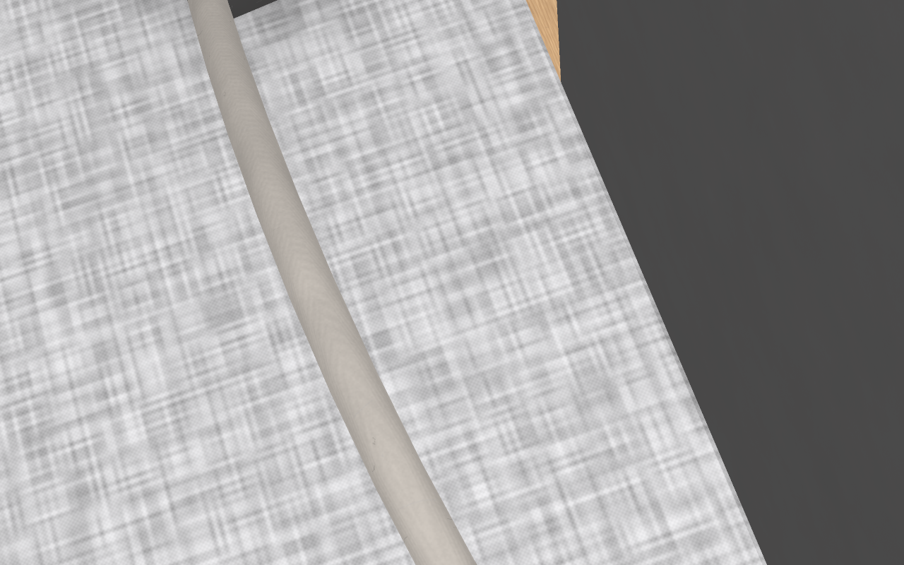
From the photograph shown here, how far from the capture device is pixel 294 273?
371mm

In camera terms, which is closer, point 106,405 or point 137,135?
point 106,405

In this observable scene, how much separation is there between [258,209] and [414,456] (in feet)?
0.282

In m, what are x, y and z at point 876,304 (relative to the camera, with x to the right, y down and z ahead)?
(0.172, 0.009, 0.603)

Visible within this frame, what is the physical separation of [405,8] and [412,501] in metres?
0.398

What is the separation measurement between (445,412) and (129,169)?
0.188 meters

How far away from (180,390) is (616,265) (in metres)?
0.192

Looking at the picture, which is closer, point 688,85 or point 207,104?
point 207,104

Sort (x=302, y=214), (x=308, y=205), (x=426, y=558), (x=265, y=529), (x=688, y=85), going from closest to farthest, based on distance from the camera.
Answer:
1. (x=426, y=558)
2. (x=302, y=214)
3. (x=265, y=529)
4. (x=308, y=205)
5. (x=688, y=85)

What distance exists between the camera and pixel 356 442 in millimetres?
348

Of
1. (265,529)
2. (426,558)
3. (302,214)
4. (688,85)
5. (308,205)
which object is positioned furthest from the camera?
(688,85)

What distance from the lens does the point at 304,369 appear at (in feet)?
2.053

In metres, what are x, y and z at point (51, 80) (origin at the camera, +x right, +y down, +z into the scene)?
(-0.187, -0.095, 0.695)

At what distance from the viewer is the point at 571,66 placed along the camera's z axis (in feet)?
3.661

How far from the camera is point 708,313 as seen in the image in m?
0.931

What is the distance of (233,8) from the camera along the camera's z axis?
2.266 feet

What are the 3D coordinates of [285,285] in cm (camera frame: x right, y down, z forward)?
(-4.2, 0.1, 37.5)

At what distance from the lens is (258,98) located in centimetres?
41.9

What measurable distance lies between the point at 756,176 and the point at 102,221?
1.012 ft

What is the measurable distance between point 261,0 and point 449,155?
4.75 inches

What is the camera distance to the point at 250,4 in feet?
2.275

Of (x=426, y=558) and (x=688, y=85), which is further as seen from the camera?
(x=688, y=85)

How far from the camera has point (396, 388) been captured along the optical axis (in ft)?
2.030
